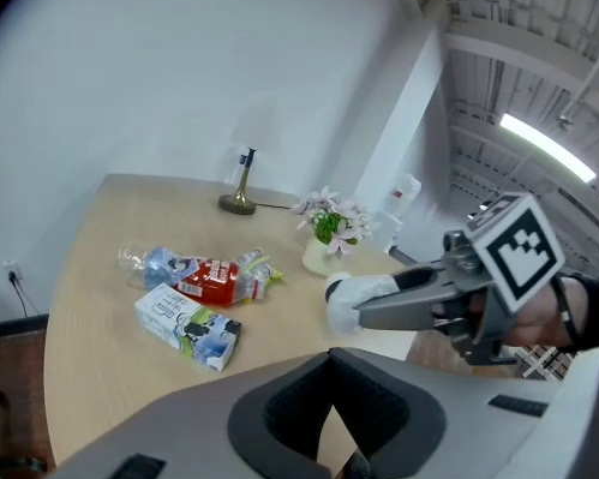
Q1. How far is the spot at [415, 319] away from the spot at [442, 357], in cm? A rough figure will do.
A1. 193 centimeters

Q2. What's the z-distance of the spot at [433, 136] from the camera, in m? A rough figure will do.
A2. 2.17 meters

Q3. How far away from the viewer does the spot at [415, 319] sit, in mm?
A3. 117 millimeters

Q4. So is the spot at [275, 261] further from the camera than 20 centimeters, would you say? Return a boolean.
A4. true

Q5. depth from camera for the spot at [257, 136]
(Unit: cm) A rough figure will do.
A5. 52 centimeters

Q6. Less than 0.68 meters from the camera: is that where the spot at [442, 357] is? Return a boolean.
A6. false

